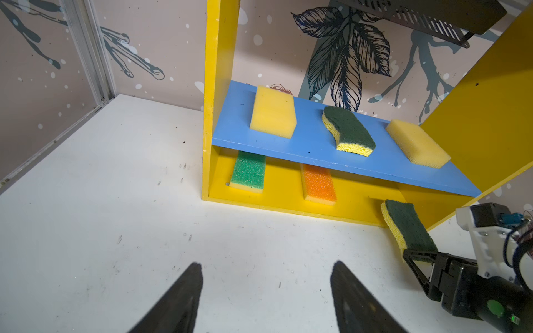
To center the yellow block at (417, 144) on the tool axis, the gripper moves 29.0 cm to the right and 4.3 cm down.
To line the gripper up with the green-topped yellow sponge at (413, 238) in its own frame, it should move 27.9 cm to the right and 18.7 cm down.
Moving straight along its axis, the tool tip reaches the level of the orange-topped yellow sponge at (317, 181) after 29.9 cm.
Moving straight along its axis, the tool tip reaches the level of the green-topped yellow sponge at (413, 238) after 18.7 cm.
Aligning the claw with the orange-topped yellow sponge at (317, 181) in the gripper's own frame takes 12.2 cm to the right and 13.8 cm down.
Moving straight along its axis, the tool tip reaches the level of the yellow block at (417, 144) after 26.4 cm.
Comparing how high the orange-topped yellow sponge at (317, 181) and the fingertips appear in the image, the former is higher.
